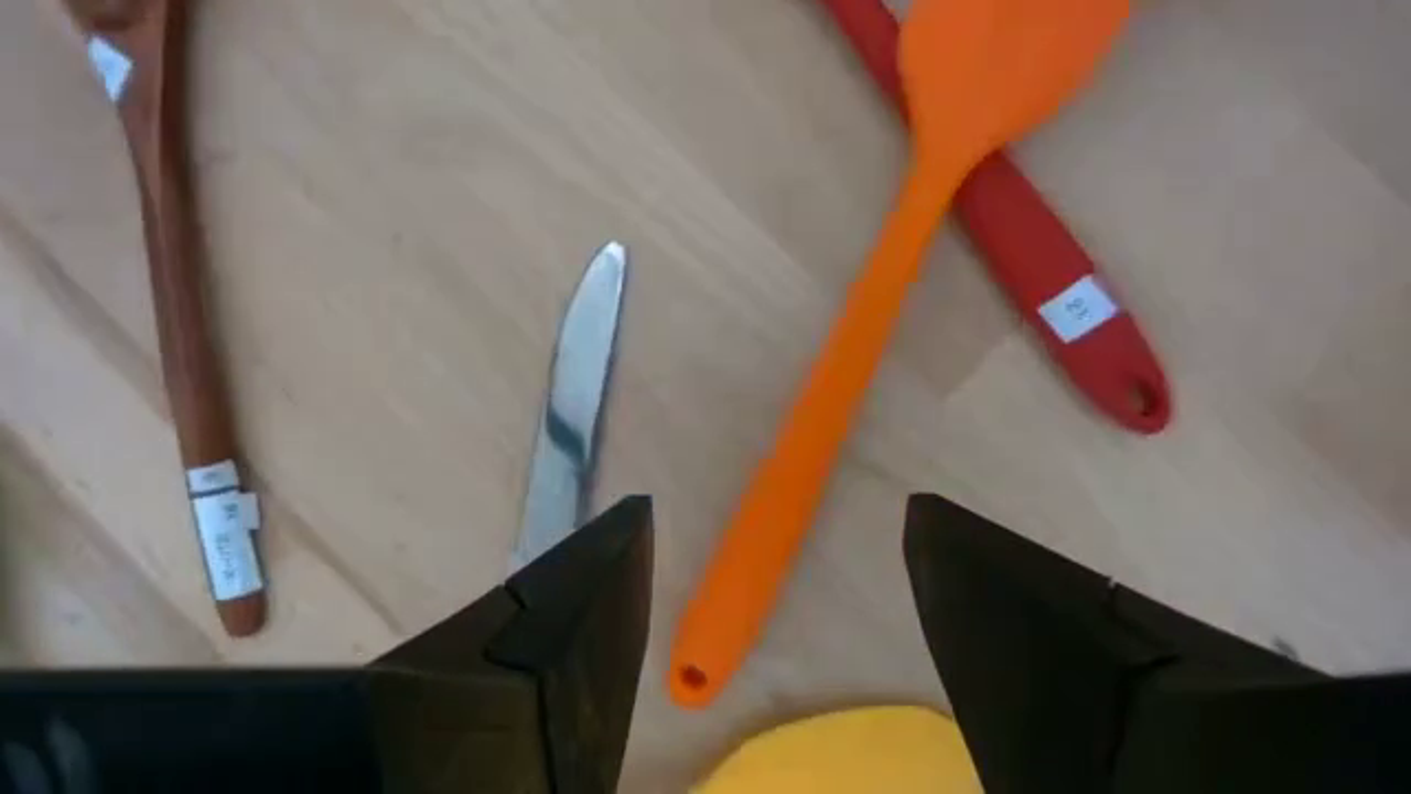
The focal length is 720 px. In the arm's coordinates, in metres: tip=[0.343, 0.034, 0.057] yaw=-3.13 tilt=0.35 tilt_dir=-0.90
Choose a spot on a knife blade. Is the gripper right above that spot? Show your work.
Knife blade: pixel (569, 409)
Where the gripper would land: (808, 466)
Gap right in the image ≈ -0.061 m
Gap up in the image ≈ 0.011 m
Image right, in the arm's axes = (cos(yaw), sin(yaw)) = (cos(-3.13), sin(-3.13)) = (-1.000, -0.012)
Image up, in the arm's axes = (-sin(yaw), cos(yaw)) = (0.012, -1.000)
Move = gap right × image right + gap up × image up = -0.061 × (-1.000, -0.012) + 0.011 × (0.012, -1.000) = (0.061, -0.010) m
Target = tip + move = (0.343, 0.034) + (0.061, -0.010) = (0.404, 0.024) m
Length of the move = √(0.061² + (-0.010)²) = 0.062 m
Lined up (within 0.02 m)? 0.062 ≥ 0.02, so no
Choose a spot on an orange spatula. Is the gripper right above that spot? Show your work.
Orange spatula: pixel (885, 309)
Where the gripper would land: (808, 466)
Gap right in the image ≈ 0.015 m
Gap up in the image ≈ 0.035 m
Image right, in the arm's axes = (cos(yaw), sin(yaw)) = (cos(-3.13), sin(-3.13)) = (-1.000, -0.012)
Image up, in the arm's axes = (-sin(yaw), cos(yaw)) = (0.012, -1.000)
Move = gap right × image right + gap up × image up = 0.015 × (-1.000, -0.012) + 0.035 × (0.012, -1.000) = (-0.015, -0.035) m
Target = tip + move = (0.343, 0.034) + (-0.015, -0.035) = (0.328, -0.001) m
Length of the move = √((-0.015)² + (-0.035)²) = 0.038 m
Lined up (within 0.02 m)? 0.038 ≥ 0.02, so no
